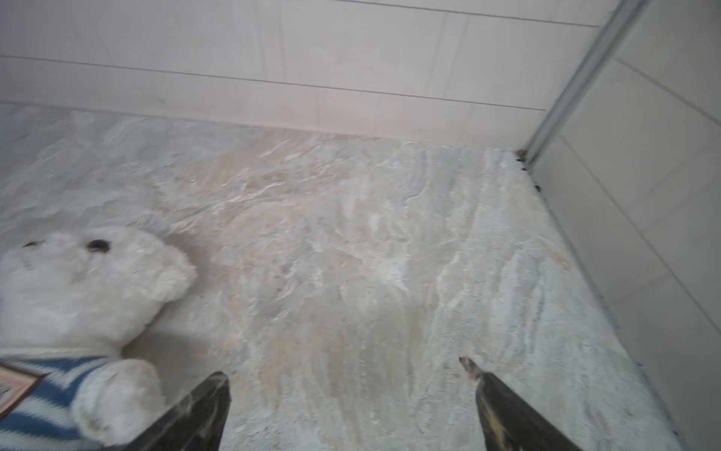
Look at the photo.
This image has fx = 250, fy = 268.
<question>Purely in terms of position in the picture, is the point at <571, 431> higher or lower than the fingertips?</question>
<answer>lower</answer>
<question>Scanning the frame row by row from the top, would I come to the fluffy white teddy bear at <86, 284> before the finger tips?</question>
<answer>yep</answer>
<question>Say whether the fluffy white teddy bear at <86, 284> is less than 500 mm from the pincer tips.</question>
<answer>yep</answer>
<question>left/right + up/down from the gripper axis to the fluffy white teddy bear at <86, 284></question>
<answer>233 mm to the left and 45 mm down</answer>
